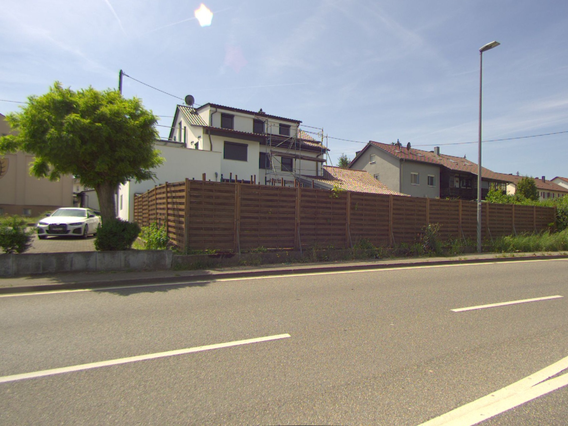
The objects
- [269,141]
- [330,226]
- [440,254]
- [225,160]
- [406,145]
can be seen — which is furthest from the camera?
[406,145]

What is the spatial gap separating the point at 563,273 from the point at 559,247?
26.1 feet

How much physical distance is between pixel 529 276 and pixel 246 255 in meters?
7.39

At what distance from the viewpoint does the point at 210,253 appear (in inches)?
359

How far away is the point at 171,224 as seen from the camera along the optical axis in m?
10.1

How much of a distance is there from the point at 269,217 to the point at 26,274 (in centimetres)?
563

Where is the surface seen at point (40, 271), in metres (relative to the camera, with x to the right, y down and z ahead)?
(-5.28, 1.22, 7.98)

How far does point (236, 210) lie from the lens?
31.9 feet

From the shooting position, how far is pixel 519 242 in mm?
14319

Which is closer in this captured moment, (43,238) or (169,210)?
(169,210)

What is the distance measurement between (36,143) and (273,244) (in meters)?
6.12

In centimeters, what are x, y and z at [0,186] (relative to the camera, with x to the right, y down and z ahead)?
(-3418, -302, 4476)

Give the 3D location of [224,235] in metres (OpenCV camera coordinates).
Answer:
(-1.60, 0.59, 9.59)

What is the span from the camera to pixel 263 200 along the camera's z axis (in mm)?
10045

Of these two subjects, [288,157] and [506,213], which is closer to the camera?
[506,213]

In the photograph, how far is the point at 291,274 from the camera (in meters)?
8.44

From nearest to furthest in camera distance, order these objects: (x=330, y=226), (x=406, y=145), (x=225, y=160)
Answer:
(x=330, y=226) < (x=225, y=160) < (x=406, y=145)

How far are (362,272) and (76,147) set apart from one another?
7122 millimetres

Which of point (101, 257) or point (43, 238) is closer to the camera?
point (101, 257)

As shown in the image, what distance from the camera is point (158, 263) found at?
8.67 metres

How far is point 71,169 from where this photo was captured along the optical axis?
888 cm

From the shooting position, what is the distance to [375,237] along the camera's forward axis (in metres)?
11.9

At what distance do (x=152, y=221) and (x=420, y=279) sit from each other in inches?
351
